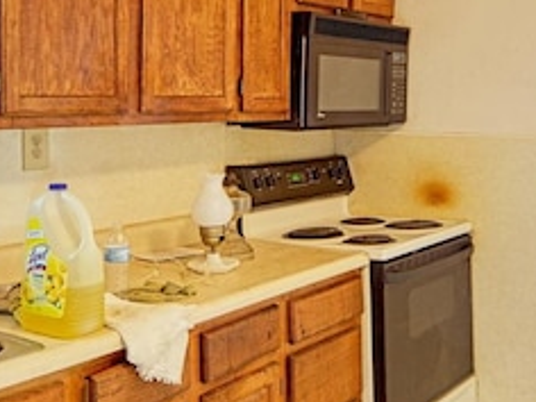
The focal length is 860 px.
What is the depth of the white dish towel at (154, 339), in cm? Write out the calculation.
Edges: (151, 303), (151, 382)
True span ≈ 16.6 cm
Span in pixels = 382 - 303 = 79 px
Distance from the camera = focal length × true span / span in pixels = 860 × 16.6 / 79 = 180.7 cm
